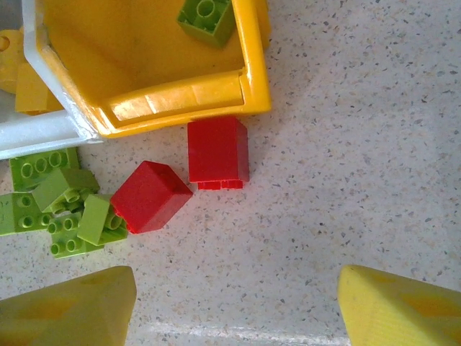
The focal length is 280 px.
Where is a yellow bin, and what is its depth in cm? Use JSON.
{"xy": [127, 65], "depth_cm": 22.1}
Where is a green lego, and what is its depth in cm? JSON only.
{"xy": [31, 169], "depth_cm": 24.5}
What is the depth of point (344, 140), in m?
0.18
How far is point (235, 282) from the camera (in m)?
0.19
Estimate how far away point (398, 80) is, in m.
0.17
